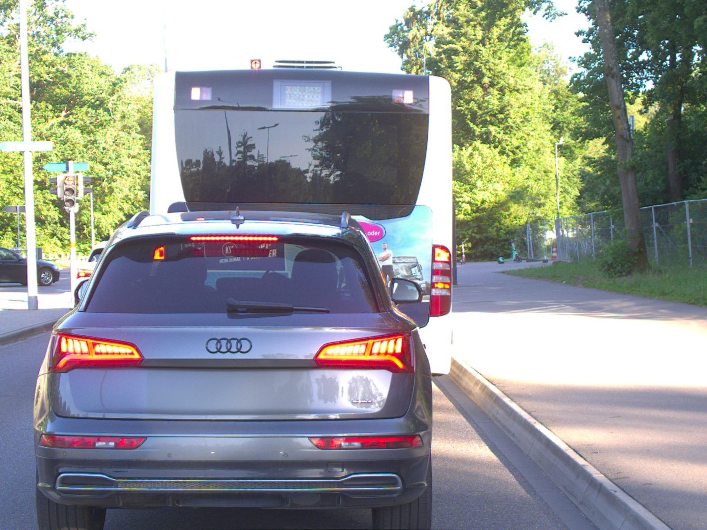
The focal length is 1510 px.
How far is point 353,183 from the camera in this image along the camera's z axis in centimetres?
1234

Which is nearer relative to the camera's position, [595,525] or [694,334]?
[595,525]

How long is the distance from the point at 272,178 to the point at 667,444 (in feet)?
13.7

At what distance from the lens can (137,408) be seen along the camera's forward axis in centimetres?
662

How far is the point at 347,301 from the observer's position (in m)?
7.34

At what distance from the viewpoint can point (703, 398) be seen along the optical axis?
486 inches

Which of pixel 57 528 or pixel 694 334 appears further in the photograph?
pixel 694 334

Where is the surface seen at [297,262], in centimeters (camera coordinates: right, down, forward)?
(-25, -1, 683)

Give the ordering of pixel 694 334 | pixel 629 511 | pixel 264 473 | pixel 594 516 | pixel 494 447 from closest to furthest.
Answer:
1. pixel 264 473
2. pixel 629 511
3. pixel 594 516
4. pixel 494 447
5. pixel 694 334

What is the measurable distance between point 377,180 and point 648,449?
12.1ft

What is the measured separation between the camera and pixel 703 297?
2772 centimetres

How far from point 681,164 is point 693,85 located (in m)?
6.50

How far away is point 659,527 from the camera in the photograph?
7188mm

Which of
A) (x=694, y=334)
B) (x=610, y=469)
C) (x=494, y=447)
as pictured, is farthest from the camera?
(x=694, y=334)

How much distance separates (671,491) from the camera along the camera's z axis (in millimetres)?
8082

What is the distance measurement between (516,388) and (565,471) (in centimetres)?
392

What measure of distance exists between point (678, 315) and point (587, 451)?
14421 millimetres

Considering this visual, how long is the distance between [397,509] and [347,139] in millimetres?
6060

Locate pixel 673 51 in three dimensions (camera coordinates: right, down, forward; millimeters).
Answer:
(9998, -6627, 47455)

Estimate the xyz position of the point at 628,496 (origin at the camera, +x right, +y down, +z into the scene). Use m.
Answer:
(1.45, 1.21, 8.02)

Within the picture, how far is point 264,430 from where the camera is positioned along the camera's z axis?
21.3ft

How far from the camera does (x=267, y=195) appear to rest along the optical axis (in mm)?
12314

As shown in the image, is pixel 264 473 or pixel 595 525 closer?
pixel 264 473
